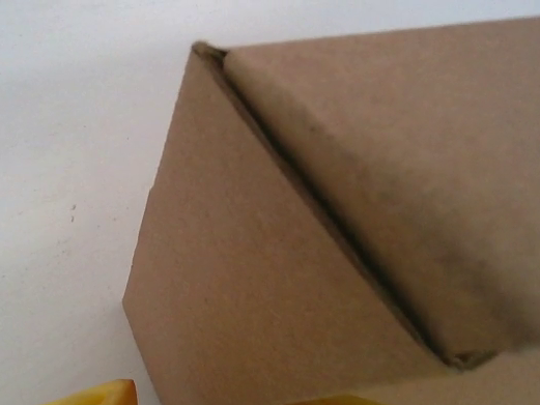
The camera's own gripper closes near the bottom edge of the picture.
What translation, sideways and vertical only, points the jaws at the box located at [341, 238]?
=> 0.5 in right and 2.1 in up.
Tell me the distance from the viewpoint to the box located at [341, 238].
=> The depth is 1.6 in.
